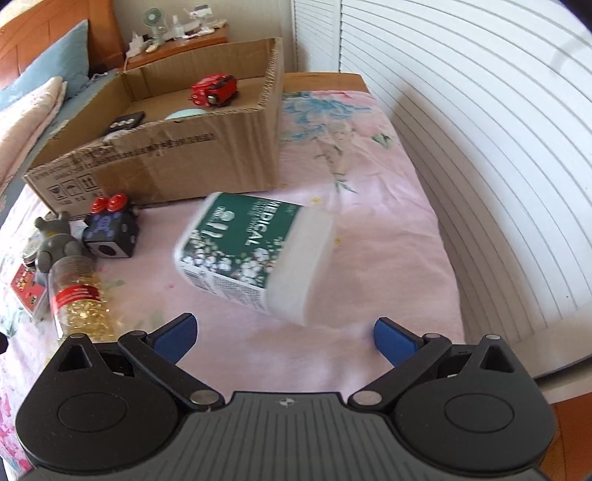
point (101, 191) range from camera	20.1 cm
sensor-to-point (255, 94) distance	30.2 cm
point (193, 299) range from camera	17.6 cm
point (391, 76) to point (193, 299) straight line	49.7 cm
